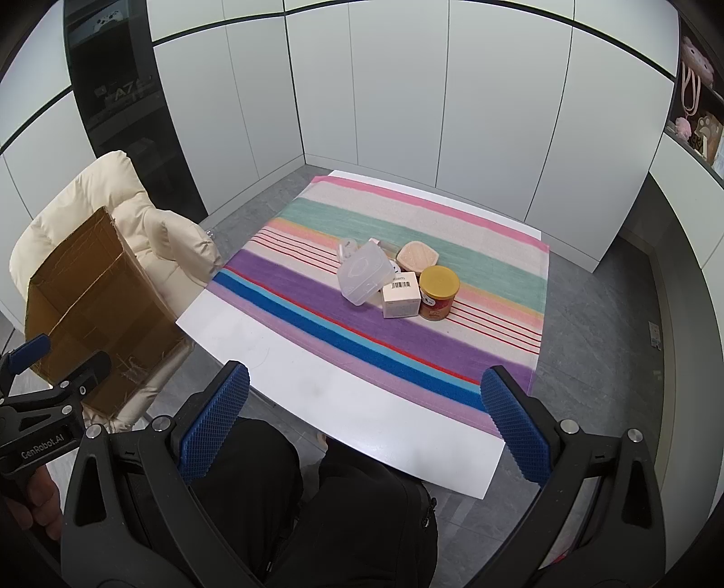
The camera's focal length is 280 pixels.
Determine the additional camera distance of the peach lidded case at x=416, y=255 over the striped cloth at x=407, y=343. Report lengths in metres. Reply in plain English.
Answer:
Depth difference is 0.063 meters.
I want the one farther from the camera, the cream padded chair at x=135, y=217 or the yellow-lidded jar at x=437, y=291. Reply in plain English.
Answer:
That's the cream padded chair.
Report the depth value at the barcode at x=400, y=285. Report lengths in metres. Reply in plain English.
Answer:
Maybe 0.396 meters.
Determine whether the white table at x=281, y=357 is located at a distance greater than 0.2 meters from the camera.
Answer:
Yep
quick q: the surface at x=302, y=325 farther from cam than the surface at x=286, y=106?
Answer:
Nope
